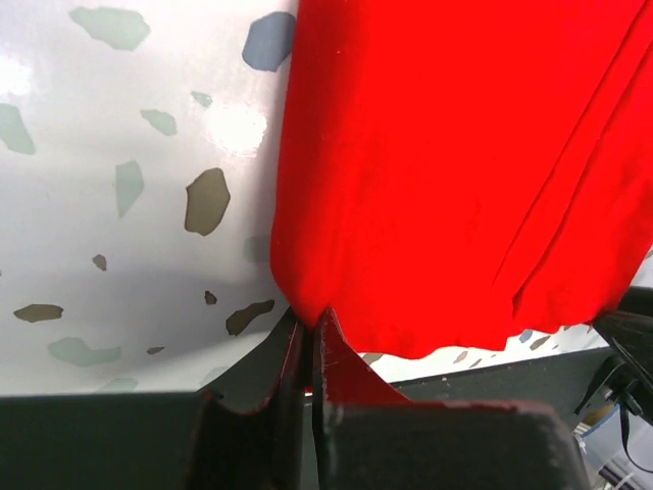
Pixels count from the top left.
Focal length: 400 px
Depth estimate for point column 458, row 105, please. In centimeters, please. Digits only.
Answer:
13.1
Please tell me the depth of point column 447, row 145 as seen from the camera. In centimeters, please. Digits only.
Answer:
13.8
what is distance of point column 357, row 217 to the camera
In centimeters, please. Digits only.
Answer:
13.5
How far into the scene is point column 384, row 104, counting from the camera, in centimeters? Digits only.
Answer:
11.7
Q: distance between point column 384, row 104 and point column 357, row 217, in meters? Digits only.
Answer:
0.037
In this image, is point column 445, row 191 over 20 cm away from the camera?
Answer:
No
